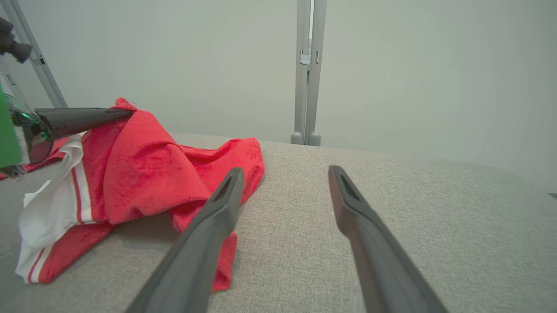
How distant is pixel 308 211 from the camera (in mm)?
268

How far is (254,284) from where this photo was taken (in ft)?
0.636

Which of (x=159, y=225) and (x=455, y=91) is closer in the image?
(x=159, y=225)

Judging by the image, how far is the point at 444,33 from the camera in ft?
1.512

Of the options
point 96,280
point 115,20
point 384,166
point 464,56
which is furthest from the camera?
point 115,20

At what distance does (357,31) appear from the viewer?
505mm

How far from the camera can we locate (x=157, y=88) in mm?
712

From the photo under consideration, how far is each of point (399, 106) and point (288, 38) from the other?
34.4 centimetres

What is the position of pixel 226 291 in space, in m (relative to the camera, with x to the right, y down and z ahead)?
(-0.046, 0.122, 0.190)

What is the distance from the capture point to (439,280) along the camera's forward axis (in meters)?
0.198

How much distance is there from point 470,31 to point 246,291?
0.649 metres

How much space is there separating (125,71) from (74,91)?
0.293m

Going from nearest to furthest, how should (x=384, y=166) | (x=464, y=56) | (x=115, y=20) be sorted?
(x=384, y=166), (x=464, y=56), (x=115, y=20)

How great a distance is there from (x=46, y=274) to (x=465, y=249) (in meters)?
0.436

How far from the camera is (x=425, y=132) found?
0.580 meters

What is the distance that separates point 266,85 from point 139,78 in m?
0.440

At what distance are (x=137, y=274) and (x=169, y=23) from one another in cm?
64.9

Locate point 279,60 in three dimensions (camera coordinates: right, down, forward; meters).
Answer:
(0.003, -0.262, 0.586)

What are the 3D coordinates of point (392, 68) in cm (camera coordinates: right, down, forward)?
(28.4, -21.8, 52.6)

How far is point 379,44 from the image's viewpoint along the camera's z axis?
0.507 meters

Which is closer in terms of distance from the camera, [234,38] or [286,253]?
[286,253]

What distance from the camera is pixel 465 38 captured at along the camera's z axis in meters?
0.454

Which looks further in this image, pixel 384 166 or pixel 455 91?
pixel 455 91
